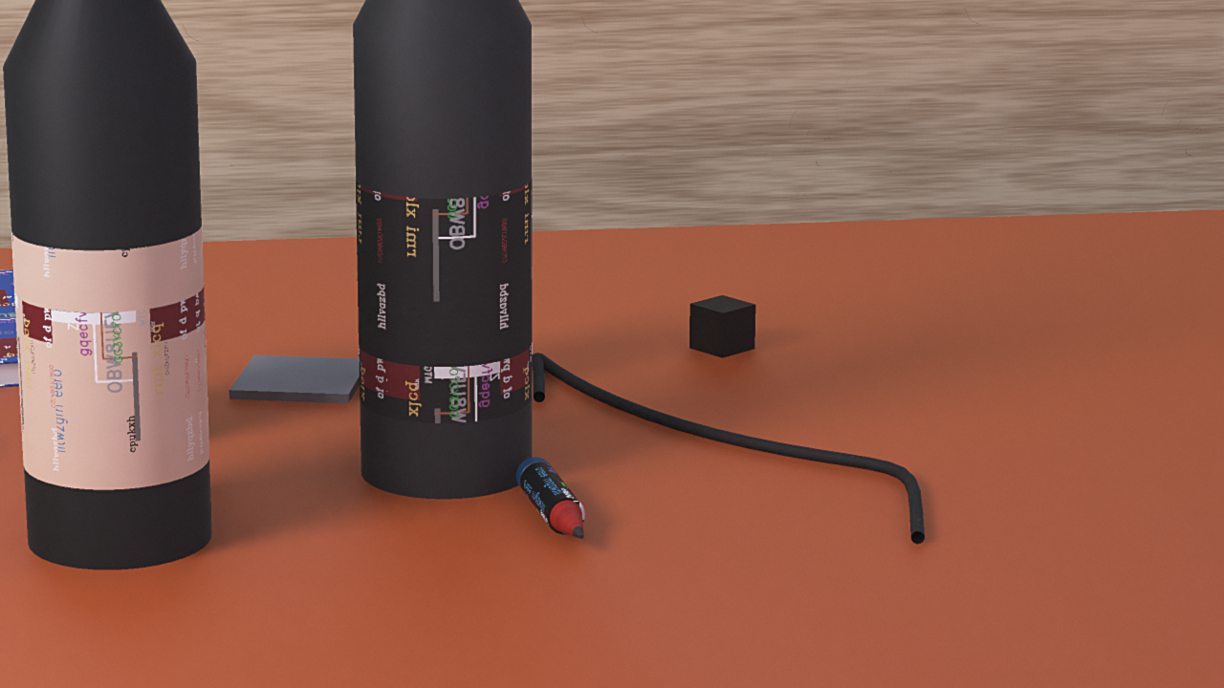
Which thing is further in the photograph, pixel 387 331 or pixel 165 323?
pixel 387 331

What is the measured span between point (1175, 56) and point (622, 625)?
101.9 centimetres

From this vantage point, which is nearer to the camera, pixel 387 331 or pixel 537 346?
pixel 387 331

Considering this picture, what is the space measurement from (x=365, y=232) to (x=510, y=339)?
0.089 meters

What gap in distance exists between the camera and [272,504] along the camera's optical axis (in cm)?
151.5

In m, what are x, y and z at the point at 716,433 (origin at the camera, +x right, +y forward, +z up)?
(0.055, 1.609, -0.047)

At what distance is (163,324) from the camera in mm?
1402

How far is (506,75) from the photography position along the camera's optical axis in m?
1.475

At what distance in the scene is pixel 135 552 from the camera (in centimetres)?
142.5

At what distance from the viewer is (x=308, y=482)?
5.074ft

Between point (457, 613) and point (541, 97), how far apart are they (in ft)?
2.789

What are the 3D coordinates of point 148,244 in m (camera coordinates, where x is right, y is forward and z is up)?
(-0.211, 1.388, 0.046)

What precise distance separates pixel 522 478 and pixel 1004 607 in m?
0.264

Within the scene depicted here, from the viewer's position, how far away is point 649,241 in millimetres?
2011

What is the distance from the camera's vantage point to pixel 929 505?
1.518 m

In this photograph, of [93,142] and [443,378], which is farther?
[443,378]

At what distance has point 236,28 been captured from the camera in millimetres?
2125
